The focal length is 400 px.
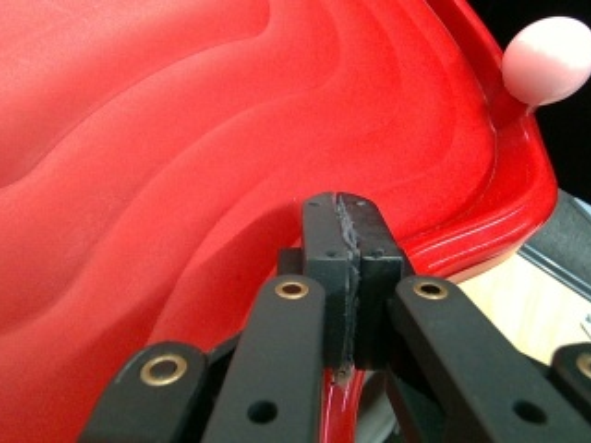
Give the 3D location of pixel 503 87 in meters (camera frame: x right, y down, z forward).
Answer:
(0.087, -0.056, 0.167)

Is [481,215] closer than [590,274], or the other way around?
[481,215]

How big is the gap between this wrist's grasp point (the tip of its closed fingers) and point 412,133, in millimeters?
67

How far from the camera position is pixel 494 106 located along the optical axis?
0.170 m

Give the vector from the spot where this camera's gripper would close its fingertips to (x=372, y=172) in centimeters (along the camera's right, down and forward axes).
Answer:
(1.7, -1.9, 3.1)

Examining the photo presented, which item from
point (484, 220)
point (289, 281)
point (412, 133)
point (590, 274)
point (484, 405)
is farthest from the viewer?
point (590, 274)

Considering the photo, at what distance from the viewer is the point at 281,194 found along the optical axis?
4.91 inches

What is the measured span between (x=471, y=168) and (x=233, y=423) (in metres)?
0.143

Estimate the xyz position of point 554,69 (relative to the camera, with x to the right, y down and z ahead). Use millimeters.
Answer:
(95, -56, 145)

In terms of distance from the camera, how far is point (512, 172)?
15.5cm

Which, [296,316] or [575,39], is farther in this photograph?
[575,39]

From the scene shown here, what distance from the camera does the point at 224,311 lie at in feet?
0.345

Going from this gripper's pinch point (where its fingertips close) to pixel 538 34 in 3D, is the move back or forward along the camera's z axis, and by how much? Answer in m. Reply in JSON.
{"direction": "forward", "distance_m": 0.034}

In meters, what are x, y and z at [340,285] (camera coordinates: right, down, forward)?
(0.009, 0.013, 0.079)

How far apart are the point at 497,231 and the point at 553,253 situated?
4.832ft

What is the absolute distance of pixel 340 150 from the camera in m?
0.141

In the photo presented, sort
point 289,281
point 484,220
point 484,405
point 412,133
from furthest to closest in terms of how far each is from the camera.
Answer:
1. point 412,133
2. point 484,220
3. point 289,281
4. point 484,405

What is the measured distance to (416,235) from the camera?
0.134 m

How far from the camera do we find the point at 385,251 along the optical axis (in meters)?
0.081

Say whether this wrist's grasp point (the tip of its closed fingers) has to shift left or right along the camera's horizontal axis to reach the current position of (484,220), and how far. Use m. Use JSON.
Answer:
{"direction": "right", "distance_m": 0.051}

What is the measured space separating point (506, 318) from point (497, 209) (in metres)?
0.410

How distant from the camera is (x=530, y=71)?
14.9cm

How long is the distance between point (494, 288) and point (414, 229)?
0.422 metres

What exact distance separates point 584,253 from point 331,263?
5.362ft

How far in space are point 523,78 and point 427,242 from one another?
0.083m

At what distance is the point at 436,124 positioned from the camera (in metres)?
0.161

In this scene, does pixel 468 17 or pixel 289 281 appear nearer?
pixel 289 281
